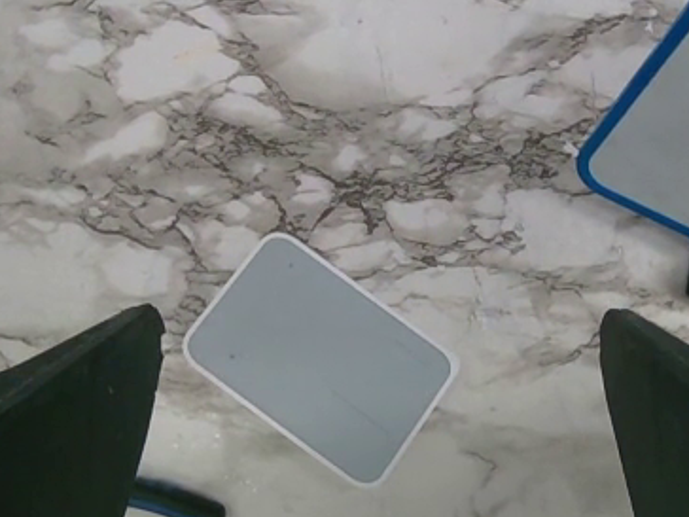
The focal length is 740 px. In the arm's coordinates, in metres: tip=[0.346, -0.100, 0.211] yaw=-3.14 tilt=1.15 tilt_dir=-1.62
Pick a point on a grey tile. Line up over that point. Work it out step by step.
Grey tile: at (322, 385)
Going straight down, the gripper lands at: (346, 388)
Gap right in the image: about -0.010 m
Gap up in the image: about 0.002 m
Image right, in the arm's axes = (cos(yaw), sin(yaw)) = (cos(-3.14), sin(-3.14)) = (-1.000, -0.002)
Image up, in the arm's axes = (-sin(yaw), cos(yaw)) = (0.002, -1.000)
Move = gap right * image right + gap up * image up = -0.010 * (-1.000, -0.002) + 0.002 * (0.002, -1.000) = (0.010, -0.002) m
Target = tip + move = (0.346, -0.100) + (0.010, -0.002) = (0.356, -0.102) m
Distance to move = sqrt(0.010^2 + (-0.002)^2) = 0.010 m
Lined up before the move (within 0.02 m)? 0.010 < 0.02, so yes
